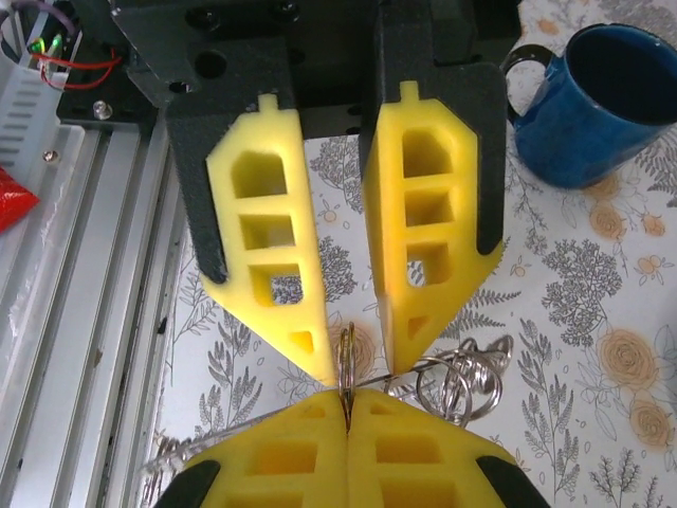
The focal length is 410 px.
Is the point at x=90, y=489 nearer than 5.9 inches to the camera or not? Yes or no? no
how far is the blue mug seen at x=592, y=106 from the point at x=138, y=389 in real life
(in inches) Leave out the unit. 13.0
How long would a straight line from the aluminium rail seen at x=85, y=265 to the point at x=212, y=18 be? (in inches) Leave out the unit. 9.7
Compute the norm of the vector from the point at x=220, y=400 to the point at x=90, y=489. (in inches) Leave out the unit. 3.2
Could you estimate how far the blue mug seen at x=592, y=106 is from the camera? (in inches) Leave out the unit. 10.0
